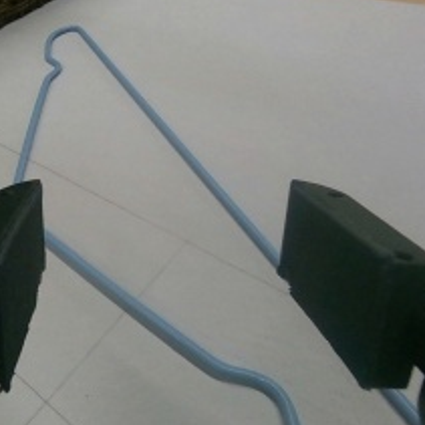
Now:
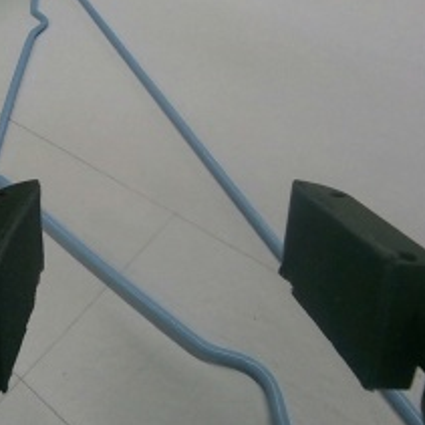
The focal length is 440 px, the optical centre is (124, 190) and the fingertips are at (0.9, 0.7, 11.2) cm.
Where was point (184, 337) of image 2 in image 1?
[198, 357]
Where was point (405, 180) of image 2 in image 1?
[407, 200]
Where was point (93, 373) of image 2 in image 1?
[114, 395]
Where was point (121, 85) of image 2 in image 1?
[131, 122]
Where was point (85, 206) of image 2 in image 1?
[101, 236]
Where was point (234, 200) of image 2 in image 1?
[240, 224]
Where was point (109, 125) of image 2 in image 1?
[121, 160]
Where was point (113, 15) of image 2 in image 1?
[122, 58]
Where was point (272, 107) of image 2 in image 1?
[275, 136]
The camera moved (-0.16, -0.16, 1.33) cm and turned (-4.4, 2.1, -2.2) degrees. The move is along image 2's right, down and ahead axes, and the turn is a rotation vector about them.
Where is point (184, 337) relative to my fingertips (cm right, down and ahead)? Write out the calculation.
In image 1: (198, 357)
Lens distortion: small
Corrected for the turn = (198, 357) rotated by (4.4, -2.1, 2.2) degrees = (174, 321)
Parallax in y = 321 - 337 = -16 px
Pixels from centre = 321 - 190 = 131 px
Depth = (focal length * move down - pixels from centre * move ahead) / parallax = (440 * (-0.16) - 131 * 1.33) / (-16) = (-70.4 - 174.23) / (-16) = -244.63 / (-16) = 15.3 cm
Right of the camera = (x - centre x) * depth / focal length = (184 - 124) * 15.3 / 440 = 2.1 cm
Down from the camera = (y - centre y) * depth / focal length = (337 - 190) * 15.3 / 440 = 5.1 cm
Offset = (right, down, depth) - fingertips = (2.1, 5.1, 15.3) - (0.9, 0.7, 11.2) = (1.2, 4.4, 4.1) cm
Between the fingers? no
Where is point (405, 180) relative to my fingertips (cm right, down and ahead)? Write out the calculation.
In image 1: (407, 200)
Lens distortion: small
Corrected for the turn = (407, 200) rotated by (4.4, -2.1, 2.2) degrees = (385, 177)
Parallax in x = 385 - 405 = -20 px
Pixels from centre = 385 - 124 = 261 px
Depth = (focal length * move right - pixels from centre * move ahead) / parallax = (440 * (-0.16) - 261 * 1.33) / (-20) = (-70.4 - 347.13) / (-20) = -417.53 / (-20) = 20.9 cm
Right of the camera ≈ 13.5 cm
Down from the camera ≈ -0.5 cm
Offset = (right, down, depth) - fingertips = (13.5, -0.5, 20.9) - (0.9, 0.7, 11.2) = (12.6, -1.2, 9.7) cm
Between the fingers? no
